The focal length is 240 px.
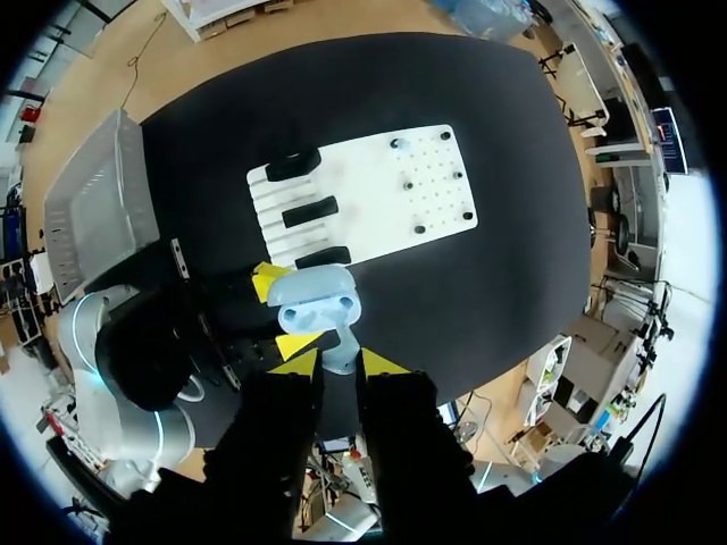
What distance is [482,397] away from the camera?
49.52 inches

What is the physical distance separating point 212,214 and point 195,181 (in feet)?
0.193

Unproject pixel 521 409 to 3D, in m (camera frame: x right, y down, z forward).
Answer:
(1.330, 1.113, 1.234)

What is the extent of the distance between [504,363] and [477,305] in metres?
0.177

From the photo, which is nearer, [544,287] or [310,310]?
[310,310]

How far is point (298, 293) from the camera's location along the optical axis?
0.398 feet

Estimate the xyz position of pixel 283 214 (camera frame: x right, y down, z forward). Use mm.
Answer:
(-77, -60, 270)

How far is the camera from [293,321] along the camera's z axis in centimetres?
13.2

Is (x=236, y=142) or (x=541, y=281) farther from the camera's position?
(x=541, y=281)

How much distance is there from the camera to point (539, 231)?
340 mm

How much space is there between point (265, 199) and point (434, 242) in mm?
236

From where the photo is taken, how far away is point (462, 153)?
303mm

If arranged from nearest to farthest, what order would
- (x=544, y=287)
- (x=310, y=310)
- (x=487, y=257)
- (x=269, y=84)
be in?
(x=310, y=310) → (x=269, y=84) → (x=487, y=257) → (x=544, y=287)

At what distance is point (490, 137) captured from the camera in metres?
0.301

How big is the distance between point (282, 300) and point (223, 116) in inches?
12.08

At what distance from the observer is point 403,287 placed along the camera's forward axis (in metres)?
0.333

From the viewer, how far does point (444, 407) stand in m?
0.884

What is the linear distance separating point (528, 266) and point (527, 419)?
1718mm

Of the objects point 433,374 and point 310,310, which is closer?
point 310,310

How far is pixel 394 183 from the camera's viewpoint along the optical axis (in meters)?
0.297

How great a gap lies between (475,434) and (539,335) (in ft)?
5.400

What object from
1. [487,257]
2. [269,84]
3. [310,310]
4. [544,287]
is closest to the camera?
[310,310]

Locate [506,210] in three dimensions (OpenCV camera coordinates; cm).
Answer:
(25.7, -8.9, 32.6)
